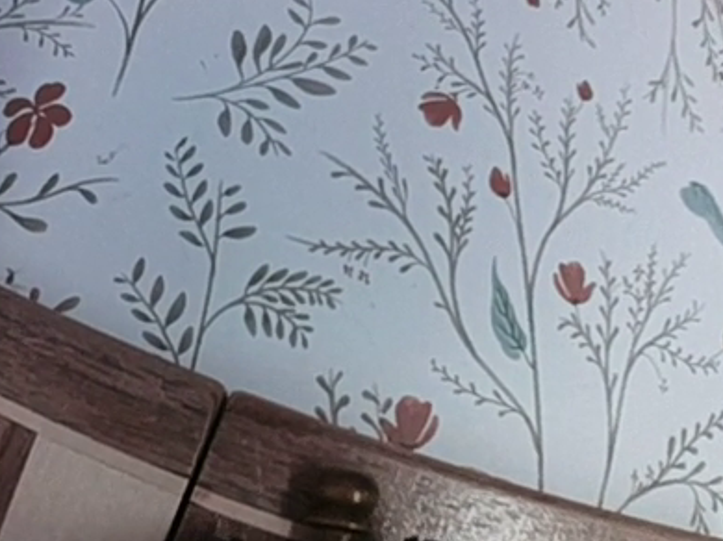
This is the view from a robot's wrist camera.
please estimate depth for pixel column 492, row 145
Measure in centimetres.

16.3 cm

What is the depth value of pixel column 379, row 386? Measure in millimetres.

138 mm

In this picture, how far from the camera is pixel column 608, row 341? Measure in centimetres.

15.4 cm

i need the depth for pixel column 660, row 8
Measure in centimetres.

19.8 cm

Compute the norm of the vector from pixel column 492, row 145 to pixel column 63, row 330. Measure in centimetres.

11.5 cm

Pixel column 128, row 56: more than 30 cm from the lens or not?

No

